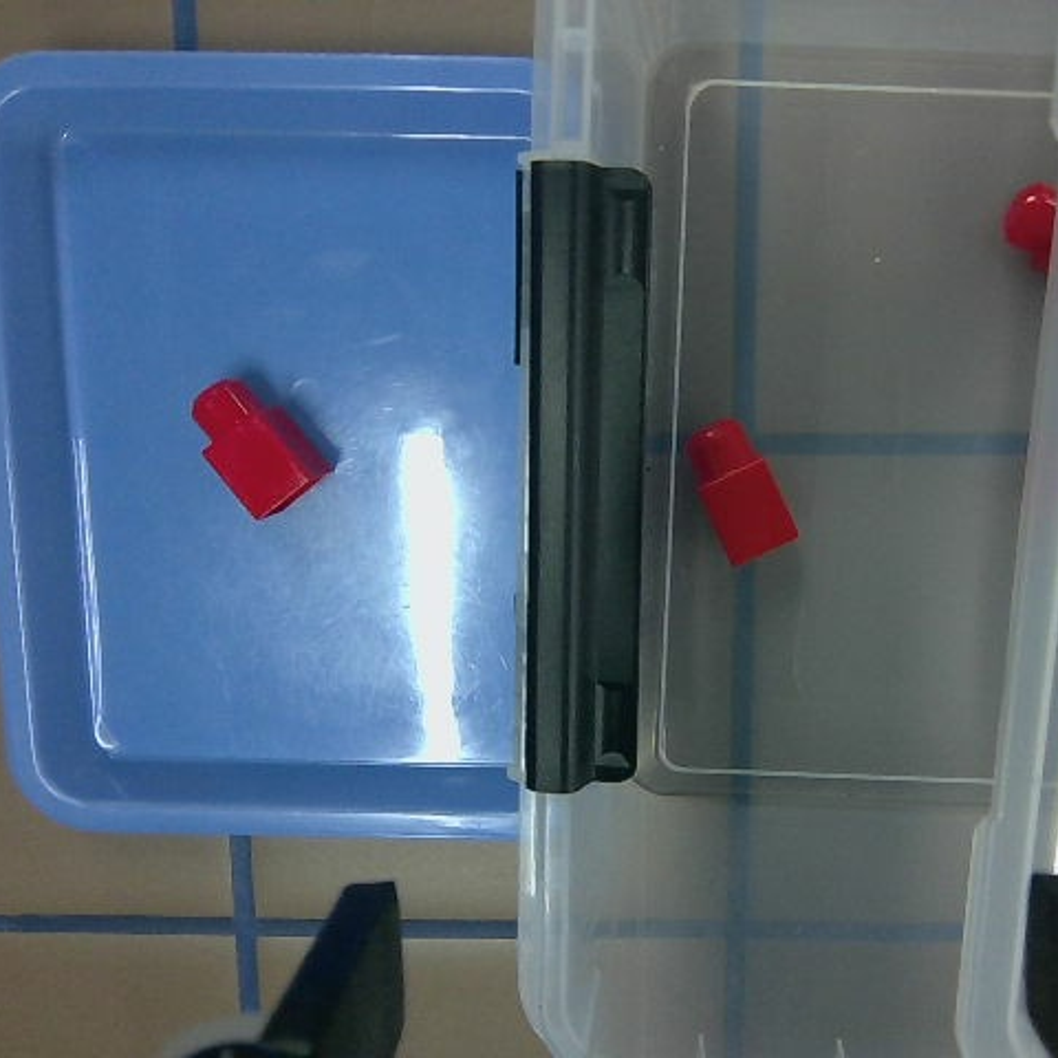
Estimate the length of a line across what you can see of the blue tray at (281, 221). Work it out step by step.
True size ≈ 33.1 cm
Edges: (233, 832), (245, 56)
Size in the image = √((245 - 233)² + (832 - 56)²) = 776 px
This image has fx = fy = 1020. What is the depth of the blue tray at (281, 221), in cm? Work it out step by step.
Depth = focal length × true size / size in the image = 1020 × 33.1 / 776 = 43.5 cm
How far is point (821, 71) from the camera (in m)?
0.427
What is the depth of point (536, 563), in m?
0.287
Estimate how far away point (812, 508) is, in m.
0.458
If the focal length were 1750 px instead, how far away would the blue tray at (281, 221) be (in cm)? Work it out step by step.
Depth = focal length × true size / size in the image = 1750 × 33.1 / 776 = 74.6 cm
